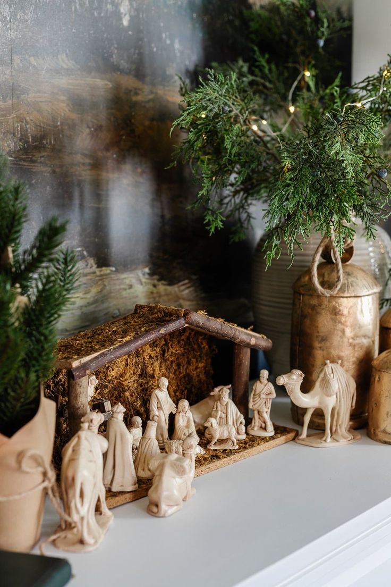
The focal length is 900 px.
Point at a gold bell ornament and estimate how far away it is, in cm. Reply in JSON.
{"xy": [334, 326], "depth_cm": 116.5}
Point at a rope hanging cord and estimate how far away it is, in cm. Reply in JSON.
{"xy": [337, 267], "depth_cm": 114.6}
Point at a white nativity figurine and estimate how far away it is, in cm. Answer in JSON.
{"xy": [83, 492], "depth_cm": 90.2}
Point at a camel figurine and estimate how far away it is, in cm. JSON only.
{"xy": [326, 400], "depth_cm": 112.5}
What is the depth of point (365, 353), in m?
1.182
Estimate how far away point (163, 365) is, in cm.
115.4
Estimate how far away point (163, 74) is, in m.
1.259
